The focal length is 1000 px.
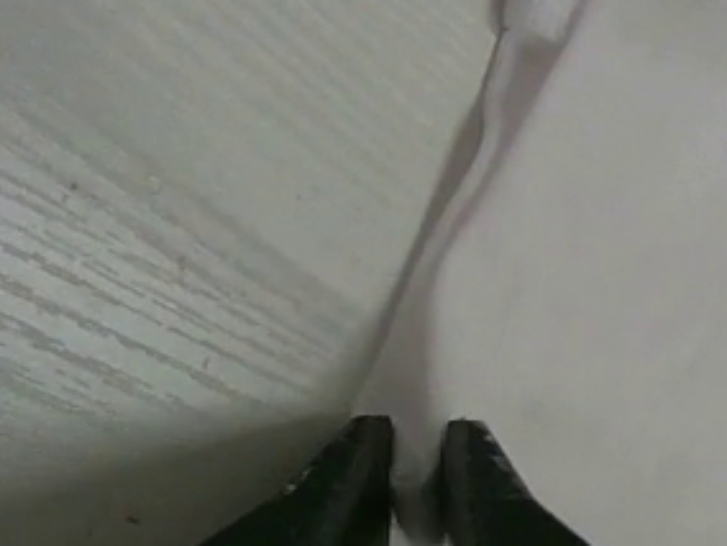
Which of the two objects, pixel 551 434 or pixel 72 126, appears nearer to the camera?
pixel 72 126

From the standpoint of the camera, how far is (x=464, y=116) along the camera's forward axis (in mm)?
165

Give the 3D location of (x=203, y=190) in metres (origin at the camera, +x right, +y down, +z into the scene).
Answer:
(-0.021, -0.011, 0.133)

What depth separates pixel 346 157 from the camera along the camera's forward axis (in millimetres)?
149

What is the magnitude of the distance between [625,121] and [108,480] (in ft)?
0.40

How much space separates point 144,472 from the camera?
0.13m

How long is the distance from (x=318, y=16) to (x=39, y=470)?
7.2cm

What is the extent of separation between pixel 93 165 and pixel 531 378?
0.293 ft

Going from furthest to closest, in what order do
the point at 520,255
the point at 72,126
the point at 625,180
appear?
the point at 625,180 > the point at 520,255 > the point at 72,126

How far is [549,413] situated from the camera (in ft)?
0.60

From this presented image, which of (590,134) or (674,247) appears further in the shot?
(674,247)

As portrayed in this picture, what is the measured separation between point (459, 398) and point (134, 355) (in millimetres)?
60

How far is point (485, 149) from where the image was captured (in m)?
0.17

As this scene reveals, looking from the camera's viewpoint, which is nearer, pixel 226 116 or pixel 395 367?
pixel 226 116

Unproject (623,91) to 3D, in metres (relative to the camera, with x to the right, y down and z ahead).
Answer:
(0.051, -0.036, 0.195)

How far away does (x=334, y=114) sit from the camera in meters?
0.15

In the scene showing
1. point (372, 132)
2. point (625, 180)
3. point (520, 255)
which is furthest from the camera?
point (625, 180)

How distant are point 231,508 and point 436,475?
0.116 ft

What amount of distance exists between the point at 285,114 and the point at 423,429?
53 mm

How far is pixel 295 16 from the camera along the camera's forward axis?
142 mm

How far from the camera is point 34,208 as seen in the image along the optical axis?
118 mm

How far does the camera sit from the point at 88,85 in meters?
0.12

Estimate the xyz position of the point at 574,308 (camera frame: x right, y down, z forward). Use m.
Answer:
(0.040, 0.007, 0.186)
